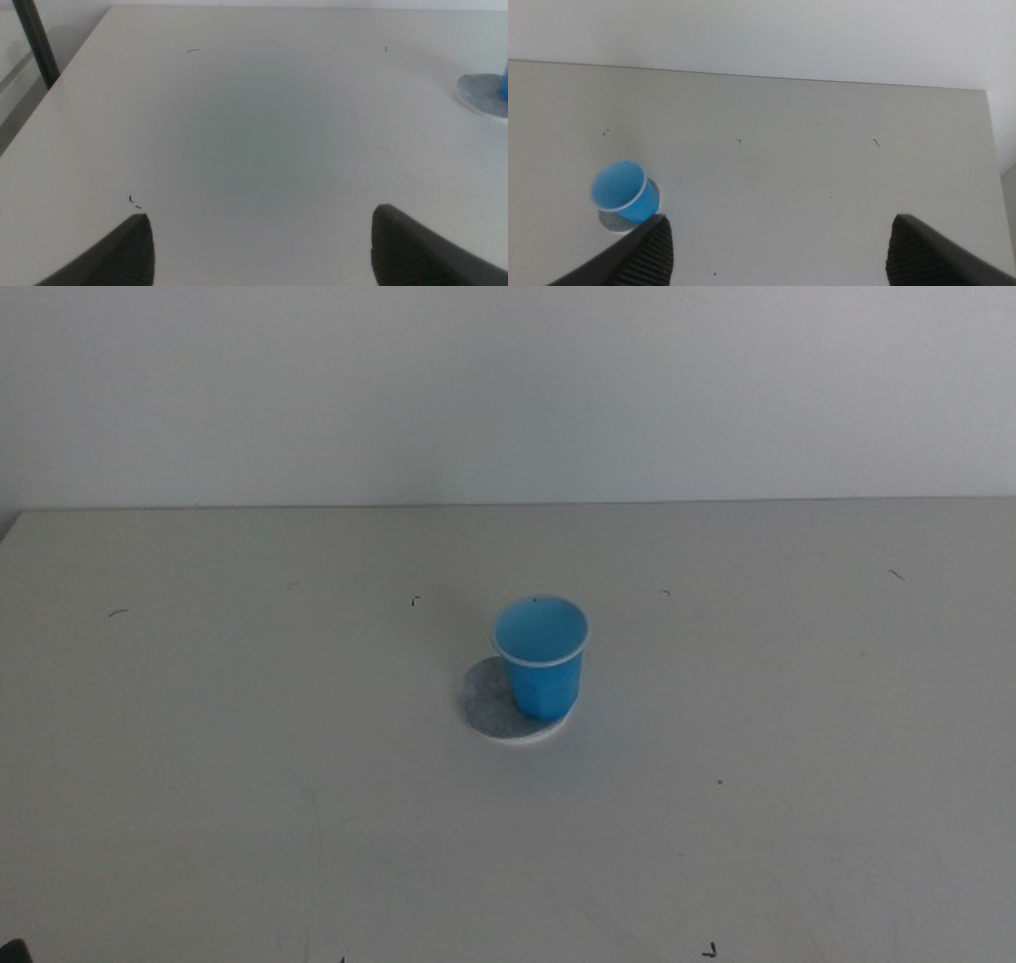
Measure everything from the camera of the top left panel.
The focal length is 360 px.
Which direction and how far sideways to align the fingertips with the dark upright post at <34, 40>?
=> Roughly 22.8 centimetres left.
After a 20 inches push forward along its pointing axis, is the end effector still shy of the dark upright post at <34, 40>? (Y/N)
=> N
